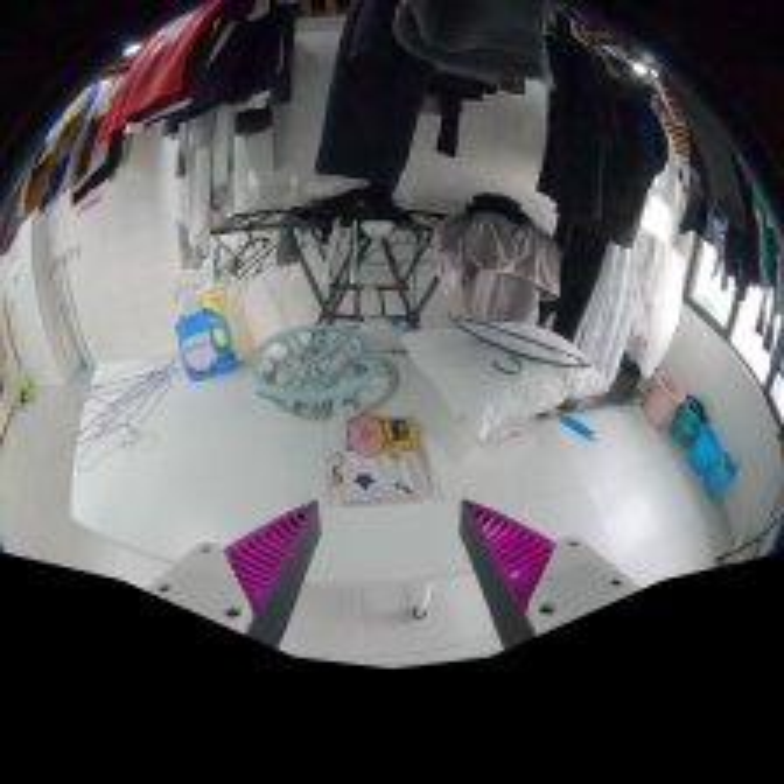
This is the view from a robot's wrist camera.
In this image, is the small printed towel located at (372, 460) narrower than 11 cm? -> No
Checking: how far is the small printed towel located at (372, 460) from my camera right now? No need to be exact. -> Approximately 56 cm
